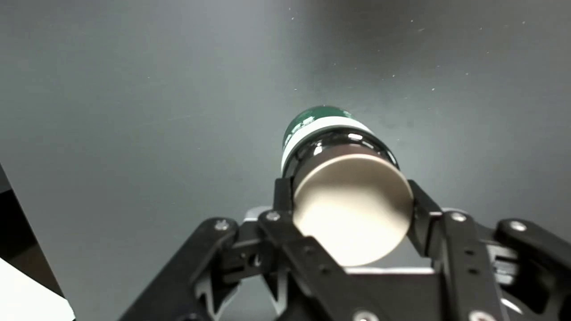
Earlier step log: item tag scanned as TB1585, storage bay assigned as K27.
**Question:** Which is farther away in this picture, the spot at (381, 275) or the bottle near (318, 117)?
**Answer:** That's the bottle near (318, 117).

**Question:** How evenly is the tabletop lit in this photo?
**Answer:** Unevenly, with some areas of the grey surface brighter and others in shadow.

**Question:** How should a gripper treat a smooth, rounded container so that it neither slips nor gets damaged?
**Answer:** Hold it with a firm, even grip on both sides and avoid squeezing too hard.

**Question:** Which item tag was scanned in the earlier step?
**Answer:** TB1585

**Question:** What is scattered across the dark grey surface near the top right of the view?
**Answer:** Tiny pale specks

